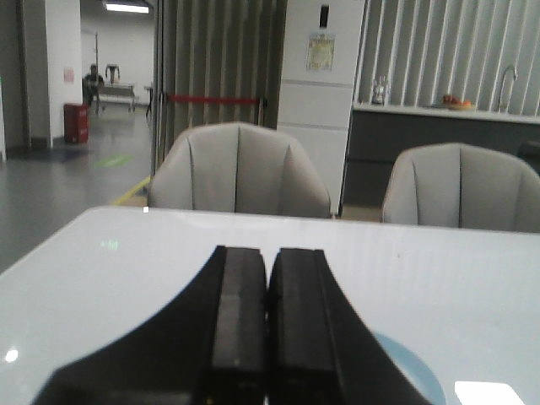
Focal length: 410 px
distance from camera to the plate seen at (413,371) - 430 mm
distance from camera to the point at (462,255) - 756 mm
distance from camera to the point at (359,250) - 751 mm
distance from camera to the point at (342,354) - 74 mm
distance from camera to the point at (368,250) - 753 mm
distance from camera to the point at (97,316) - 495 mm
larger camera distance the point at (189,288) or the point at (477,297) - the point at (477,297)
